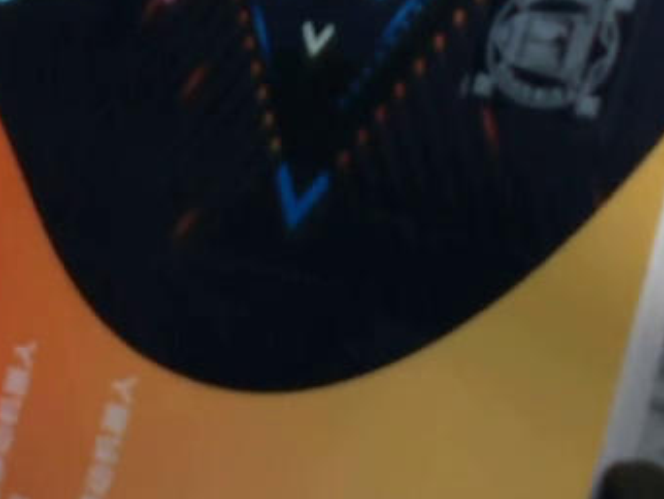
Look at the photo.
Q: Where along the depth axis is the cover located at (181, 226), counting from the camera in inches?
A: ~5.4 inches
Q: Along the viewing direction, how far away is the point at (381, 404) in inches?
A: ~5.0 inches
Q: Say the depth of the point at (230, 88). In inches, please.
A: ~5.4 inches
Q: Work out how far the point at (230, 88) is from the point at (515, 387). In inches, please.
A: ~1.8 inches
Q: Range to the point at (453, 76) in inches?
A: ~5.0 inches
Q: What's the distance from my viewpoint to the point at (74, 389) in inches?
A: ~5.6 inches
